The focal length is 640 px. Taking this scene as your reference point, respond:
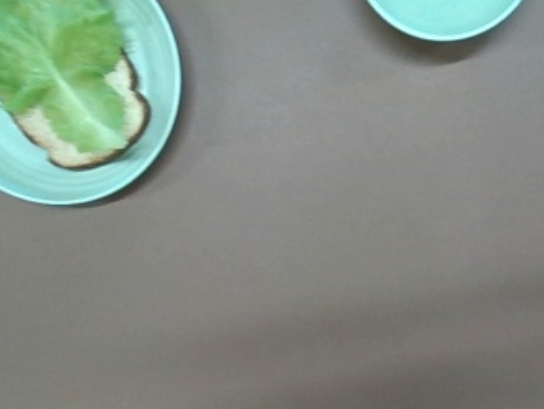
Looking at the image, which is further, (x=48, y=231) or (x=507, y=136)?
(x=48, y=231)

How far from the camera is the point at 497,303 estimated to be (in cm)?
51.0

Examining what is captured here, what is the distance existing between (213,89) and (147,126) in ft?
0.199

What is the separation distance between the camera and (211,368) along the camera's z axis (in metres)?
0.545

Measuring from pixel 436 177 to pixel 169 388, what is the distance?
29.2 centimetres

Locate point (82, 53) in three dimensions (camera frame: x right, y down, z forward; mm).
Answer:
(-142, -113, 522)

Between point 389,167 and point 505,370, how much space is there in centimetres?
19.9

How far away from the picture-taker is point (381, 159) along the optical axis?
1.703 feet

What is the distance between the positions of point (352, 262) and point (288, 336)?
0.084 metres

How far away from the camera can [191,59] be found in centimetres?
53.8

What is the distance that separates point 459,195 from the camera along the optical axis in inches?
20.13

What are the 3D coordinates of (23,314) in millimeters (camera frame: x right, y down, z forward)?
(-212, 96, 566)

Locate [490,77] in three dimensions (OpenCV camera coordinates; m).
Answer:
(0.176, -0.102, 0.505)

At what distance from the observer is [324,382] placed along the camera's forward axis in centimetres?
53.2

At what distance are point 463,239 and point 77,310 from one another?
1.093ft

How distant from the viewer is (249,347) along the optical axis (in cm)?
54.0

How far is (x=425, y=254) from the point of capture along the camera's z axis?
1.695 feet

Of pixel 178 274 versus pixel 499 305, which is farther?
pixel 178 274

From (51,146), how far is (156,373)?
20.5 cm

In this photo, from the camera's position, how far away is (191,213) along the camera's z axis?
0.542 m
